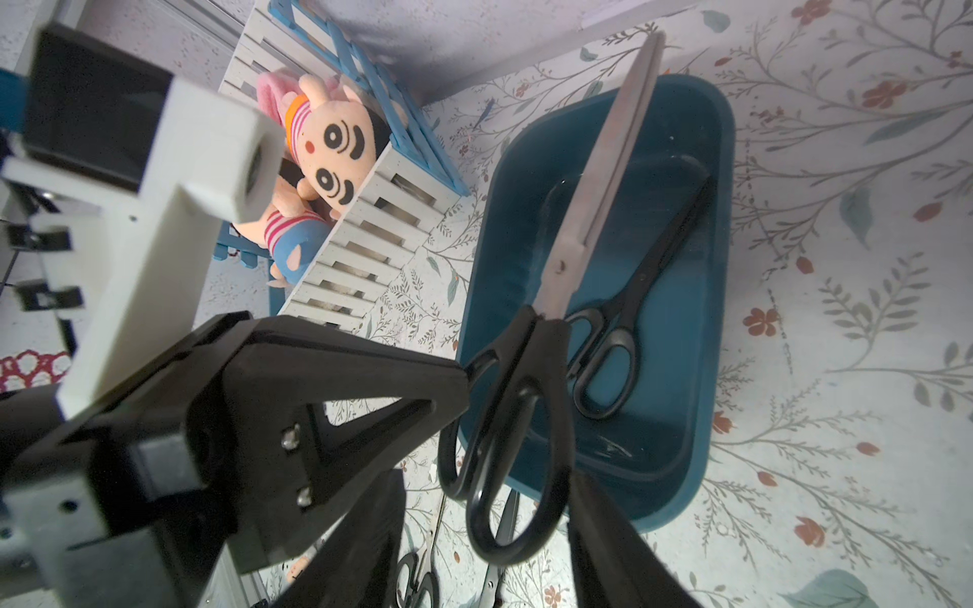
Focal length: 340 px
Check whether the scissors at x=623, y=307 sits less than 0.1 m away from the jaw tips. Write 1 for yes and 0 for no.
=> 0
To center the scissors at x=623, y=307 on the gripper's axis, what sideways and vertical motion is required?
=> right 0.102 m / down 0.030 m
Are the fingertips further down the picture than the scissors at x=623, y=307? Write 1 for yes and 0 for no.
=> 1
